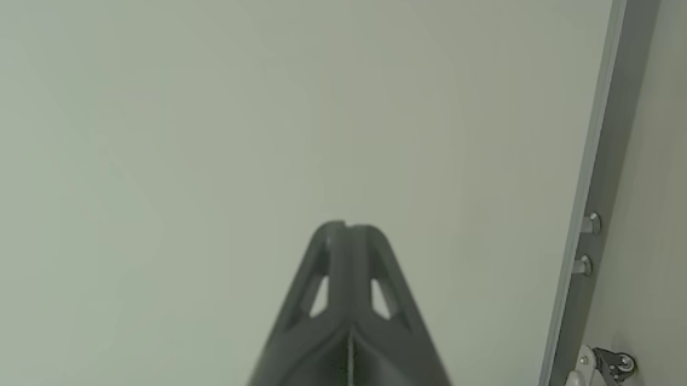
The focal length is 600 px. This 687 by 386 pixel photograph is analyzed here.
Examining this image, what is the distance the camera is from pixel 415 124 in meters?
0.88

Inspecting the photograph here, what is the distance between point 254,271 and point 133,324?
9.38 inches

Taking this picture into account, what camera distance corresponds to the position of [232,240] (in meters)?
0.95

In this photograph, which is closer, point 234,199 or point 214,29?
point 214,29

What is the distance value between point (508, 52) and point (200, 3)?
428 millimetres

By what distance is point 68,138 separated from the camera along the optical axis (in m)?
0.85

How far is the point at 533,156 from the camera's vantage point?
3.021 feet

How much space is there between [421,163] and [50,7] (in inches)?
22.08

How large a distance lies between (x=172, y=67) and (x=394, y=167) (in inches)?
14.03

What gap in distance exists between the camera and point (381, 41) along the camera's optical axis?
818 millimetres

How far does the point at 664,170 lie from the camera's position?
33.56 inches

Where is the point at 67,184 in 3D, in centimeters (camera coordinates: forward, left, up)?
(88.3, 41.7, 1.3)

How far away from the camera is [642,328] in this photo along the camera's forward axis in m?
0.93

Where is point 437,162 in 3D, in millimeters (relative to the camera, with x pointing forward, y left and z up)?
(915, -142, 46)

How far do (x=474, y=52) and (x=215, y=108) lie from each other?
37.3 cm

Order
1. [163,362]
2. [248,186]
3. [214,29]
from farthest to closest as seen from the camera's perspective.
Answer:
[163,362] > [248,186] > [214,29]

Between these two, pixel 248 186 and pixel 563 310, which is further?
pixel 563 310

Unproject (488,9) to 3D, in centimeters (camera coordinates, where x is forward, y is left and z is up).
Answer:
(80.7, -19.5, 24.9)

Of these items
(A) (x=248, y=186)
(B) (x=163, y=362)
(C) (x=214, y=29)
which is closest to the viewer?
(C) (x=214, y=29)

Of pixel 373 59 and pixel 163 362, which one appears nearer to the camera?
pixel 373 59

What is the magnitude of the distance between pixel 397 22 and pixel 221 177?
34.2 cm

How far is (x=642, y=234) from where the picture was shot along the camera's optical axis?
36.14 inches

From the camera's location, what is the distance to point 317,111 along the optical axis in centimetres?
86.1
